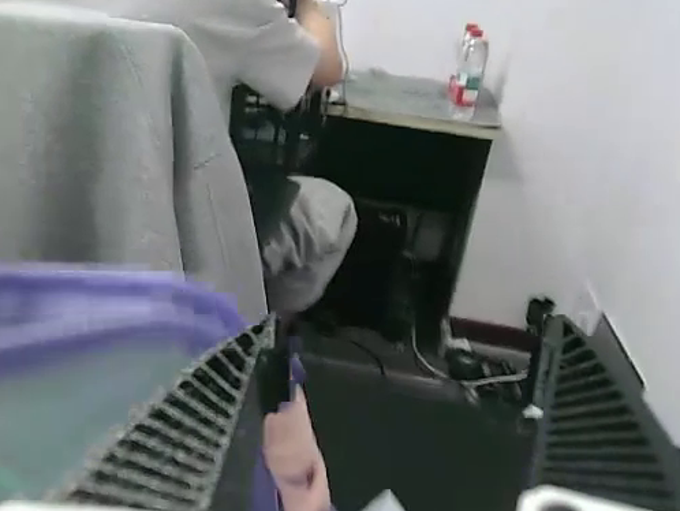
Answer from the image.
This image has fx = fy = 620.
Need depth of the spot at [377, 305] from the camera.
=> 175 centimetres
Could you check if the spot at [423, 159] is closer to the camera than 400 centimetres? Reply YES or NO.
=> YES
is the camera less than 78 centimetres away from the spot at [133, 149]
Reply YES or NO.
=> YES
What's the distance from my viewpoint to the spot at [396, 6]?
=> 157 centimetres
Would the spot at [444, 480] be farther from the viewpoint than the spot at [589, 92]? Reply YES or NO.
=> NO
